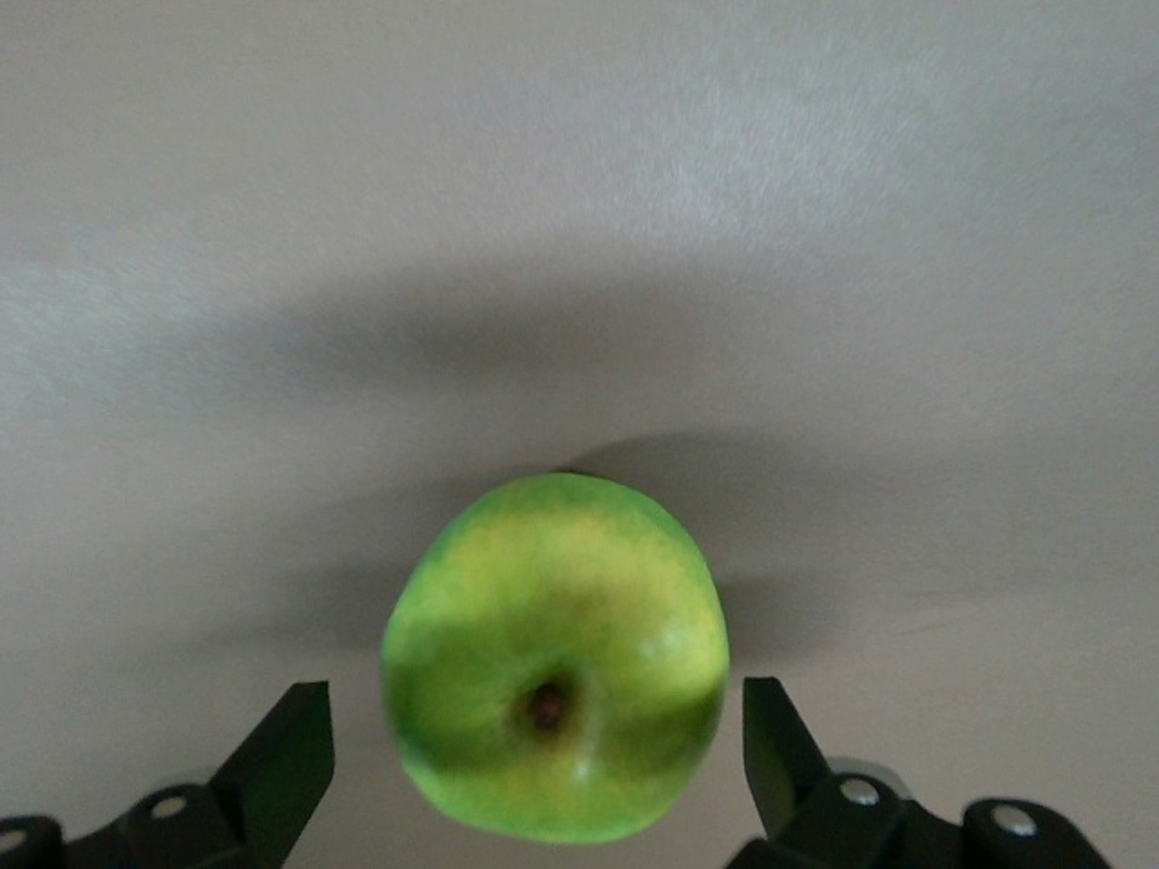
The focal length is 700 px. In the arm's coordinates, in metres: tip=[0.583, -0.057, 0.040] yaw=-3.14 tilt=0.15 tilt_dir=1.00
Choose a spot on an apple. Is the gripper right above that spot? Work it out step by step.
Apple: at (555, 683)
Where the gripper would land: (537, 692)
Error right in the picture ≈ 0.007 m
Error up in the picture ≈ 0.016 m
Picture right, in the arm's axes = (cos(yaw), sin(yaw)) = (cos(-3.14), sin(-3.14)) = (-1.000, -0.002)
Picture up, in the arm's axes = (-sin(yaw), cos(yaw)) = (0.002, -1.000)
Move = error right * picture right + error up * picture up = 0.007 * (-1.000, -0.002) + 0.016 * (0.002, -1.000) = (-0.007, -0.016) m
New position = tip + move = (0.583, -0.057) + (-0.007, -0.016) = (0.576, -0.073) m
Distance to move = sqrt((-0.007)^2 + (-0.016)^2) = 0.017 m
Lined up (within 0.02 m)? 0.017 < 0.02, so yes
